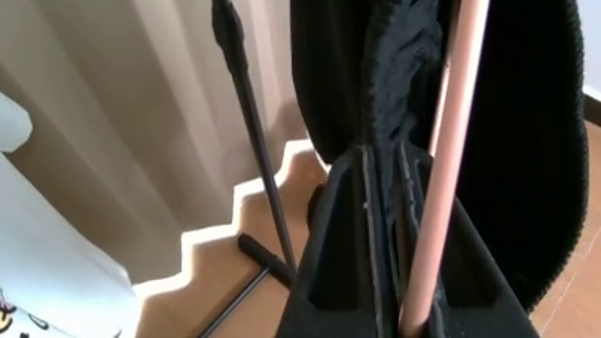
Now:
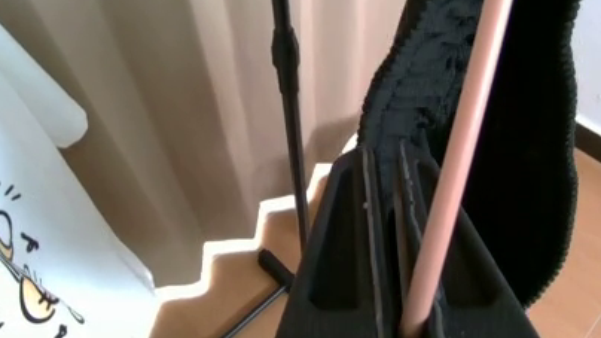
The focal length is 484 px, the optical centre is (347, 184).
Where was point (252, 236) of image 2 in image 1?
[229, 221]
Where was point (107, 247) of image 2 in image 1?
[72, 249]
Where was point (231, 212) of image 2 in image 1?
[204, 200]
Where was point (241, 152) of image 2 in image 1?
[207, 138]
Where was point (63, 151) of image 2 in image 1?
[9, 155]
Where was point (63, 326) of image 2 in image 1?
[24, 335]
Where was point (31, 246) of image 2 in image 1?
out of view
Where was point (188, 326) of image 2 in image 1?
[173, 319]
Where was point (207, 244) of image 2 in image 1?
[185, 235]
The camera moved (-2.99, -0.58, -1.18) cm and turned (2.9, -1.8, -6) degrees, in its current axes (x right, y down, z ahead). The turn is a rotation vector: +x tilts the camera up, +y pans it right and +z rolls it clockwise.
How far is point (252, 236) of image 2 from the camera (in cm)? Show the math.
Same point in image 1: (229, 221)
Lens distortion: small
Without the rotation = (229, 221) rotated by (-2.9, 1.8, 6) degrees = (240, 234)
Disparity in x = 240 - 252 = -12 px
Pixels from centre = 240 - 347 = -107 px
Depth = (focal length * move right - pixels from centre * move ahead) / disparity = (484 * (-2.99) - (-107) * (-1.18)) / (-12) = (-1447.16 - 126.26) / (-12) = -1573.42 / (-12) = 131.1 cm
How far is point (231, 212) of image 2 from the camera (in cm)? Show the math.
Same point in image 1: (204, 200)
Lens distortion: small
Without the rotation = (204, 200) rotated by (-2.9, 1.8, 6) degrees = (218, 210)
Disparity in x = 218 - 231 = -13 px
Pixels from centre = 218 - 347 = -129 px
Depth = (focal length * move right - pixels from centre * move ahead) / disparity = (484 * (-2.99) - (-129) * (-1.18)) / (-13) = (-1447.16 - 152.22) / (-13) = -1599.38 / (-13) = 123.0 cm
